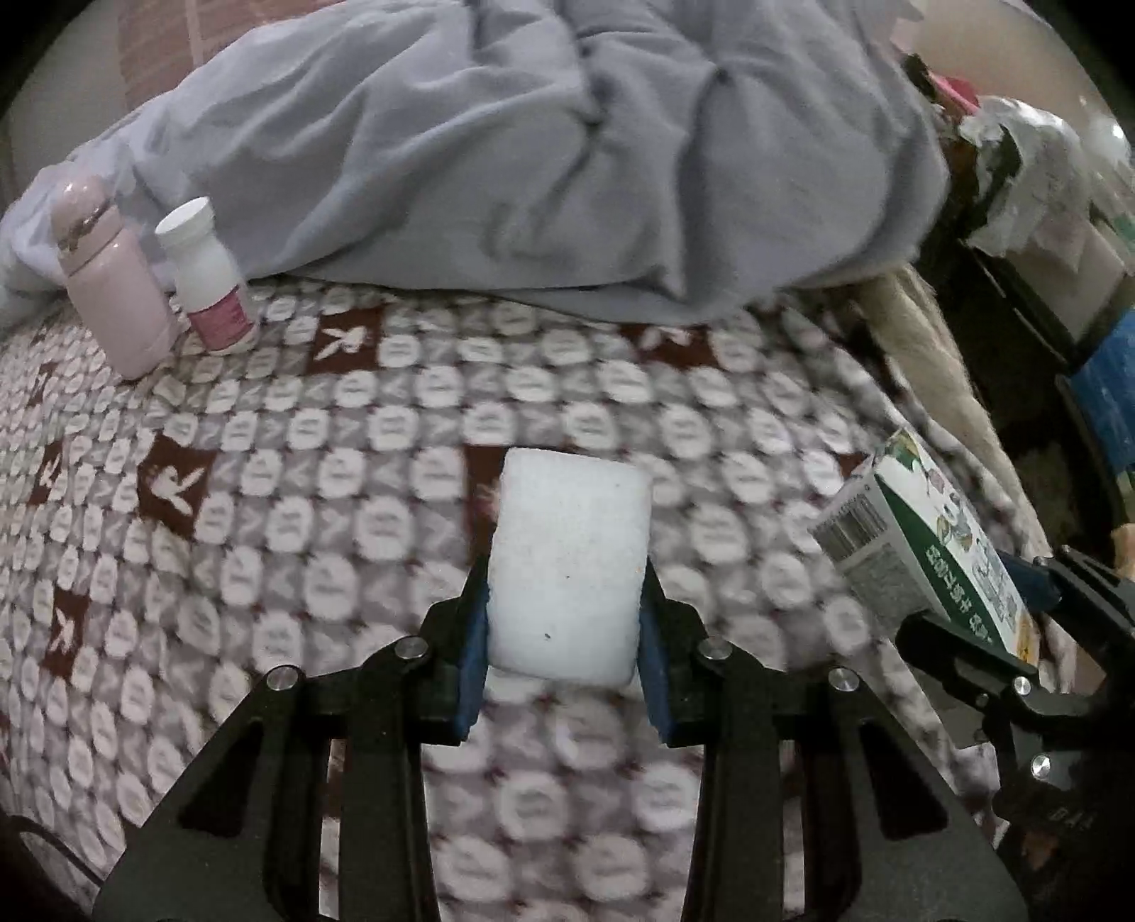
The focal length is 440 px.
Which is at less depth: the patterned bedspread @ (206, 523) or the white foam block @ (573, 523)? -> white foam block
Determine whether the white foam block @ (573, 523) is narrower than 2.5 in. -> Yes
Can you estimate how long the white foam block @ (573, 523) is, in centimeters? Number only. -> 6
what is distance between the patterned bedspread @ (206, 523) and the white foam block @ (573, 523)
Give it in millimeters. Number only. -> 193
